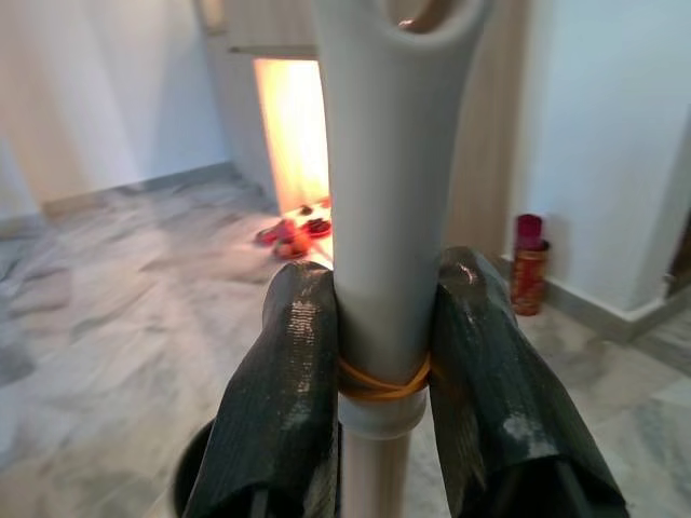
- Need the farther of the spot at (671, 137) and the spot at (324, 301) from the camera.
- the spot at (671, 137)
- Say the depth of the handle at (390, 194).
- 6.7 cm
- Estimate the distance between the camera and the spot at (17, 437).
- 107.6 cm
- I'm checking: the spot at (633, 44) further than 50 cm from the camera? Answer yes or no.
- yes
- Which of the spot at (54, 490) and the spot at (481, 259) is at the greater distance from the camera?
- the spot at (54, 490)
